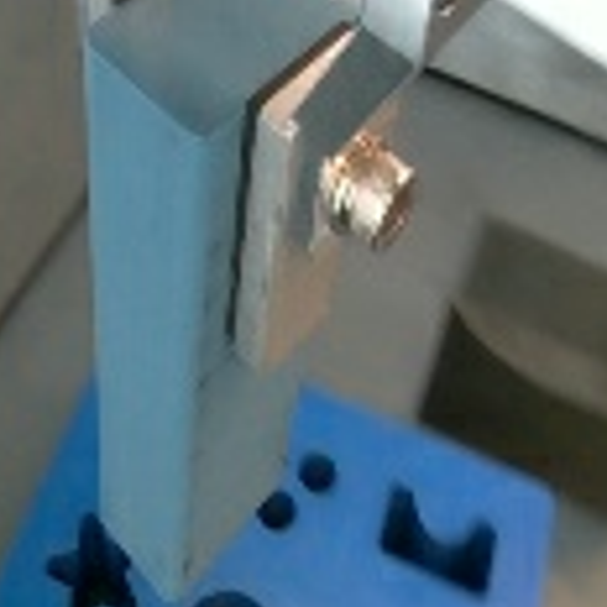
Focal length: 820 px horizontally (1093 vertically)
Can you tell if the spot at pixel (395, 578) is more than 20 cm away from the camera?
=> Yes.
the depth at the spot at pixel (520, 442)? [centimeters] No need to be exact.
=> 46 cm.
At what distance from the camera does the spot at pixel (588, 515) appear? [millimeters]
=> 466 mm.
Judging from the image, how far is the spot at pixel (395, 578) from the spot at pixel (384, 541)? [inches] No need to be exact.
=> 2 in.
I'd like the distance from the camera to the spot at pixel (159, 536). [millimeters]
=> 178 mm.
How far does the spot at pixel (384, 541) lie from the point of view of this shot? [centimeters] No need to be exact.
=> 42 cm.
